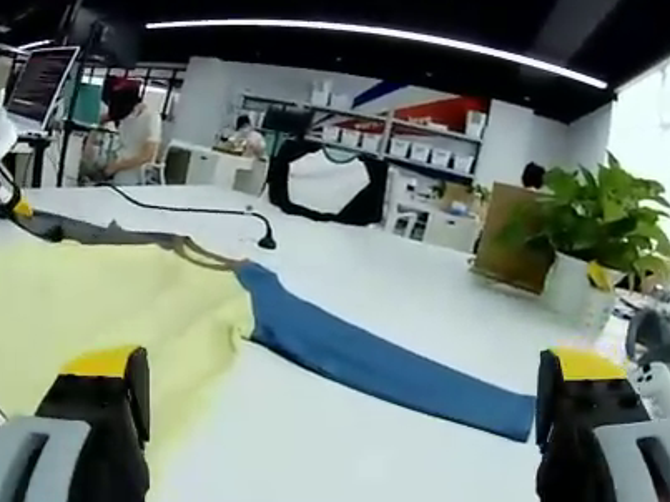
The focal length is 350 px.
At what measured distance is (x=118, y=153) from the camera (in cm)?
211.0

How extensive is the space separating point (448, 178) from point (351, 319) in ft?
15.995

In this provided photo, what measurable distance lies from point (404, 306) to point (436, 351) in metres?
0.147

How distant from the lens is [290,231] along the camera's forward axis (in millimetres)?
901

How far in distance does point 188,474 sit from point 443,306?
1.655ft

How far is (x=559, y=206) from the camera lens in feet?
2.033

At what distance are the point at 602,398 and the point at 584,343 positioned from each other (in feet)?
1.926

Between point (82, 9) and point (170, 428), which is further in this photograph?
point (82, 9)

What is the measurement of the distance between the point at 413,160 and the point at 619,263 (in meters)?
4.759

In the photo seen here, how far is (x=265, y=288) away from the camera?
19.34 inches

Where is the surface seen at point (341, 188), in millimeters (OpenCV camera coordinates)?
(25, -238, 1326)

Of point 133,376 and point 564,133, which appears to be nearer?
point 133,376

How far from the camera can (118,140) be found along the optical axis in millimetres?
2090

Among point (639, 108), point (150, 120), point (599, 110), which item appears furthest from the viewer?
point (599, 110)

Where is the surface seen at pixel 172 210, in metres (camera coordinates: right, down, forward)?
(-0.401, -0.089, 0.792)

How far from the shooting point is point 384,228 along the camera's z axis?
107.52 inches

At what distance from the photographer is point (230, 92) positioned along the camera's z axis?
5532mm

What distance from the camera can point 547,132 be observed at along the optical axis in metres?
4.487

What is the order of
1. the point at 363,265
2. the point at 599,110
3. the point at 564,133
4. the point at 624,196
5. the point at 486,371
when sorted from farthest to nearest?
the point at 564,133
the point at 599,110
the point at 363,265
the point at 624,196
the point at 486,371

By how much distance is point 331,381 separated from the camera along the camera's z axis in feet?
1.062

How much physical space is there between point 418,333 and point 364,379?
163 millimetres

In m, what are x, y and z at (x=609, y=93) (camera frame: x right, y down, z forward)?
(3.402, -1.772, 2.999)

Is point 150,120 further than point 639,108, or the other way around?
point 639,108
